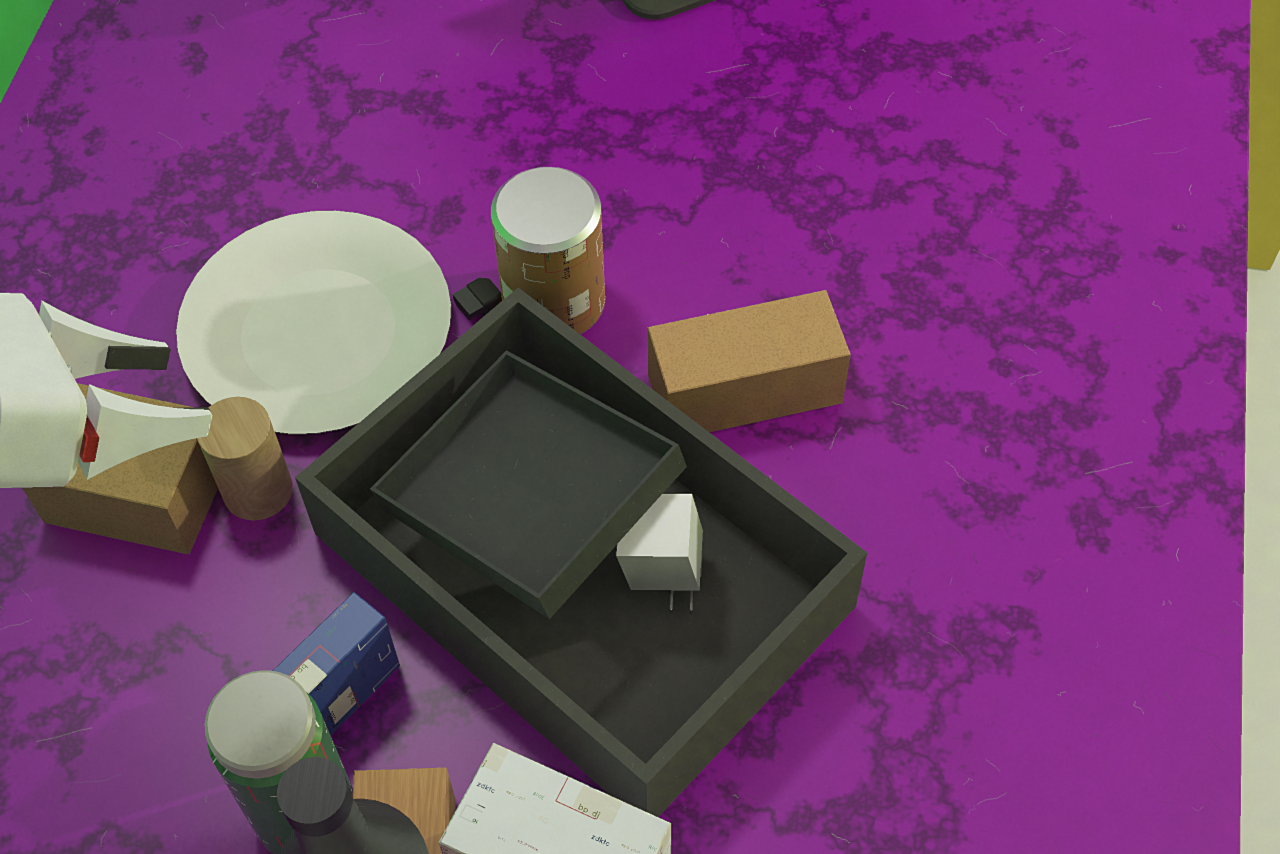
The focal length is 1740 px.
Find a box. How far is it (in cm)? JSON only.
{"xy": [343, 660], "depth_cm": 103.8}
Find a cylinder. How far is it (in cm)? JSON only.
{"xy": [246, 459], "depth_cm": 110.5}
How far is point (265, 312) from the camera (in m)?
1.254
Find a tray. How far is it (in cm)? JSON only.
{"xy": [529, 481], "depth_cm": 110.5}
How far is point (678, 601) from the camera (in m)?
1.129
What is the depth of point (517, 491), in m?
1.102
